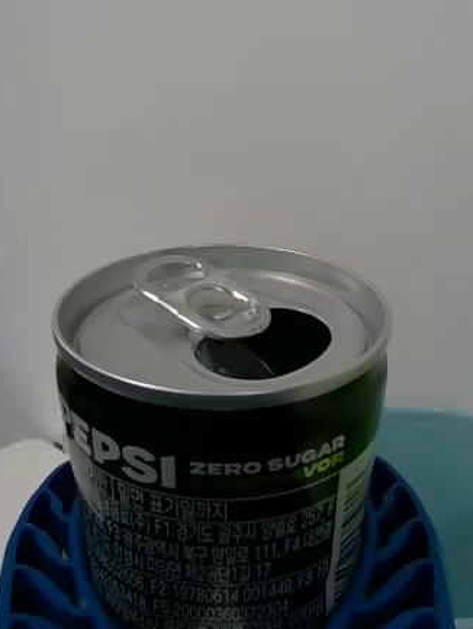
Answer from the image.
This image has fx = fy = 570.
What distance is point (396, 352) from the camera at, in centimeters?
38.5 centimeters.
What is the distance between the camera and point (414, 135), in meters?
0.331 meters.
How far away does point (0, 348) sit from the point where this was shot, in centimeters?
It's about 85.2 centimeters away.
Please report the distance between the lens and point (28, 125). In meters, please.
It's about 0.612 meters away.
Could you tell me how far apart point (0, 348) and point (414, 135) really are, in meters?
0.712 meters or so.
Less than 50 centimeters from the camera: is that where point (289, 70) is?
yes
